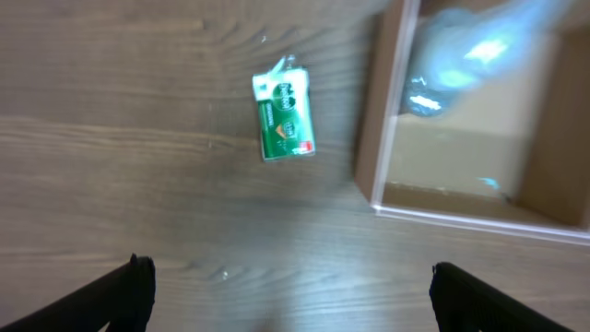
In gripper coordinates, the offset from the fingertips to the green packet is 1.5cm to the left, 1.2cm up and 23.6cm forward.
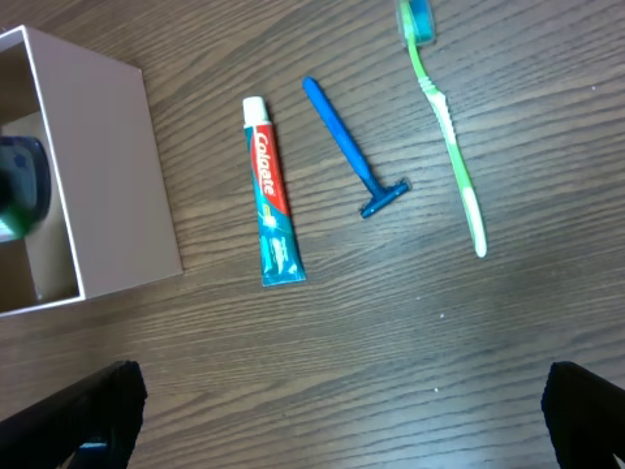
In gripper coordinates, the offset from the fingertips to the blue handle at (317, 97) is 1.7cm to the left, 3.2cm up and 25.8cm forward.
